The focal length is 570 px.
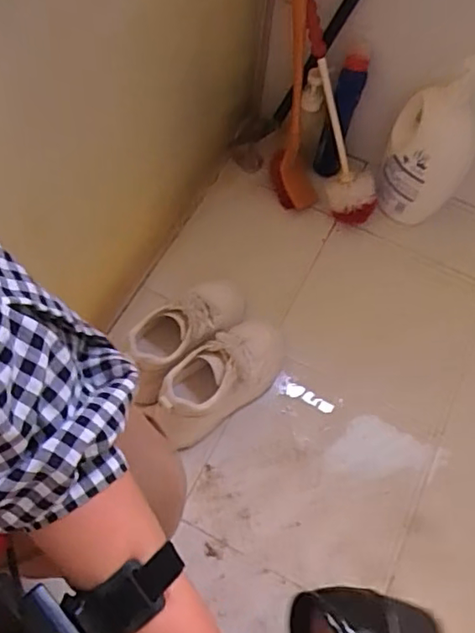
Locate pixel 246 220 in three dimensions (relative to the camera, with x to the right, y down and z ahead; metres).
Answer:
(0.016, -0.181, 1.084)

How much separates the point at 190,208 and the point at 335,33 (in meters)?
0.366

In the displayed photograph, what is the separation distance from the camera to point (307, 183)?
41.07 inches

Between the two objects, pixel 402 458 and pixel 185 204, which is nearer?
pixel 402 458

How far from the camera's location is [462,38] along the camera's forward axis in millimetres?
936

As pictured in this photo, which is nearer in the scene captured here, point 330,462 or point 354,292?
point 330,462

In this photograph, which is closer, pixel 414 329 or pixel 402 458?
pixel 402 458

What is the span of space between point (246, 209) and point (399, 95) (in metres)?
0.361

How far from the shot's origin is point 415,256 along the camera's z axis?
1048 millimetres

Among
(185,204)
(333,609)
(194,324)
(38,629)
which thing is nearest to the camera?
(38,629)

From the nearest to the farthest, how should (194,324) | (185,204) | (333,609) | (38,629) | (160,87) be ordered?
(38,629), (333,609), (160,87), (194,324), (185,204)

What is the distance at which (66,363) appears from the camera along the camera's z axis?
0.345 metres

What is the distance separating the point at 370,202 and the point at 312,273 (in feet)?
0.527

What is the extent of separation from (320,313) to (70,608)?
721mm

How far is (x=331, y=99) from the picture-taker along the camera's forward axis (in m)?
1.001

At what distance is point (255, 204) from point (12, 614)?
0.758 metres

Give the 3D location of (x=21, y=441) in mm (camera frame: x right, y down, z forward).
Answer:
(-119, 69, 311)

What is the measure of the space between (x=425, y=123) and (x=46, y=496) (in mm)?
863

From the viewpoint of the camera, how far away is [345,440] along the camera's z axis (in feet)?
2.918

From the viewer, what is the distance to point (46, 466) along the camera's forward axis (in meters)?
0.326

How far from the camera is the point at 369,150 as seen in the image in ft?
4.023

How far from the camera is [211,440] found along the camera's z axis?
0.857 m

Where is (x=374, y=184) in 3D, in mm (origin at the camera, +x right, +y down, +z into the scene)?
(240, -232, 1014)
